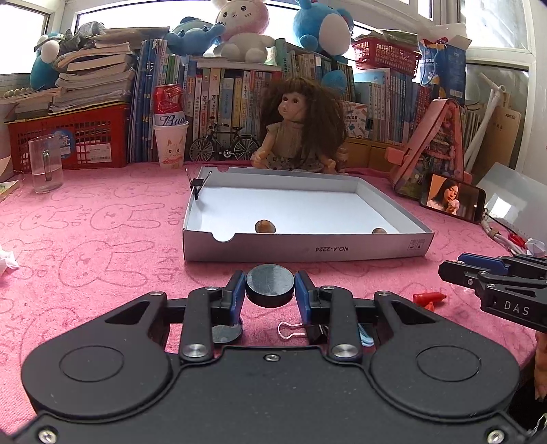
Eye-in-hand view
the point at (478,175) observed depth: 64.7 centimetres
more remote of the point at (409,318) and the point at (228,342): The point at (228,342)
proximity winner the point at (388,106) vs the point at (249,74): The point at (249,74)
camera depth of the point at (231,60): 54.6 centimetres
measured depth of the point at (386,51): 59.1 centimetres
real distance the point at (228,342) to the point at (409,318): 12.0 centimetres
